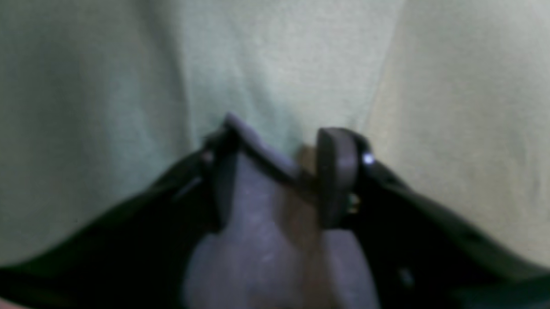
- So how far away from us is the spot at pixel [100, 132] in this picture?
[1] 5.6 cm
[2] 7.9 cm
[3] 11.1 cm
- 3
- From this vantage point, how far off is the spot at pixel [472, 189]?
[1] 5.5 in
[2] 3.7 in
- 1
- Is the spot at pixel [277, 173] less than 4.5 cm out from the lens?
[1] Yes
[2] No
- 2
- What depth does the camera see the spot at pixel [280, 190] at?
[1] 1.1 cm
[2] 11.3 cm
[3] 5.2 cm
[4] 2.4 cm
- 2
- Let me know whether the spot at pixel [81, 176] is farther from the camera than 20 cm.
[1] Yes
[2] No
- 2
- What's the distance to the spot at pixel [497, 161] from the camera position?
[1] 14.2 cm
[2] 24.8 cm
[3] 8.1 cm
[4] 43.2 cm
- 1
